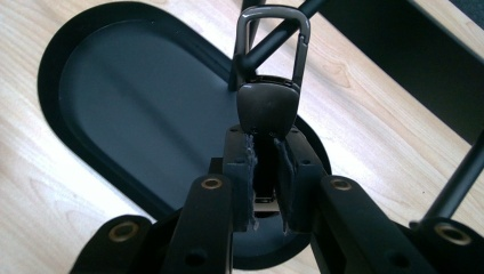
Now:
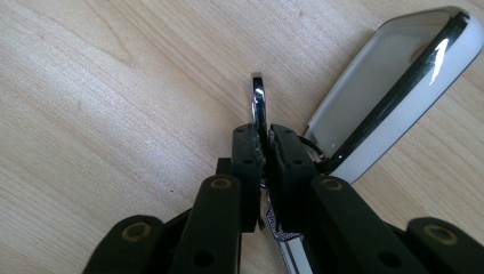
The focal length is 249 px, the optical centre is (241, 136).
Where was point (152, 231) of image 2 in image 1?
on the gripper
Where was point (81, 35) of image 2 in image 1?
out of view
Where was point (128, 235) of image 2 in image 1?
on the gripper
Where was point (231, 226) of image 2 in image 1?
on the gripper
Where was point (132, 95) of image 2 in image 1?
out of view
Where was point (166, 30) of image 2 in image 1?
out of view
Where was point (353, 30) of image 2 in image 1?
out of view
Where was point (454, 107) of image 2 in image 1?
out of view
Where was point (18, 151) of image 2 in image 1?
out of view
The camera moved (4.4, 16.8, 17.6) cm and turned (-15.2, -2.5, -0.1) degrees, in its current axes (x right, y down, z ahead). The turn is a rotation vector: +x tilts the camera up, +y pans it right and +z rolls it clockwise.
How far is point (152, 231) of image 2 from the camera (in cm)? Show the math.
Match in image 1: it moves with the camera, so can't triangulate
Estimated depth ≈ 5.8 cm
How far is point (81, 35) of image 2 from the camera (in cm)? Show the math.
Match in image 1: out of view, so can't triangulate
Estimated depth ≈ 10.3 cm
